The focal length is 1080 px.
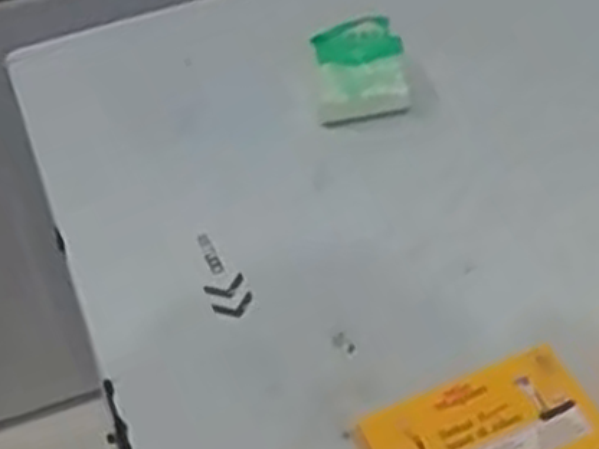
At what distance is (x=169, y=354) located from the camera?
0.975 m

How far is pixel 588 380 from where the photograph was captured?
0.995m

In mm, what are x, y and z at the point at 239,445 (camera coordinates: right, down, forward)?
(-52, 199, 980)

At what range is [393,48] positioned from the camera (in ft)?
3.784

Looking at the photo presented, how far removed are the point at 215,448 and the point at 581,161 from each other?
1.556ft

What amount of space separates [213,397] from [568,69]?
0.497 metres

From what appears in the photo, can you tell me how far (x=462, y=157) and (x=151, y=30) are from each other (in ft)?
1.540

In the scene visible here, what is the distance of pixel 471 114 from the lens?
1123 millimetres

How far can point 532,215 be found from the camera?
1.092 metres

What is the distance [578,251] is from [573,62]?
0.652 feet

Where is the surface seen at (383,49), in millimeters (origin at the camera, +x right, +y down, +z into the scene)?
(92, -190, 1158)

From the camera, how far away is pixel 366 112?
3.762 feet

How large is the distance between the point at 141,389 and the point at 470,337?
33.4 cm

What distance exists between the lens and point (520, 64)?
3.634 feet

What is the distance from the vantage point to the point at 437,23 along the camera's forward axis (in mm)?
1134

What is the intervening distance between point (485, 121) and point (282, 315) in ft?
1.028

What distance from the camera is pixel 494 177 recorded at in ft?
3.620

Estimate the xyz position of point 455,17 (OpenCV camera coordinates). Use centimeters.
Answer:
(16.5, -21.8, 112.2)
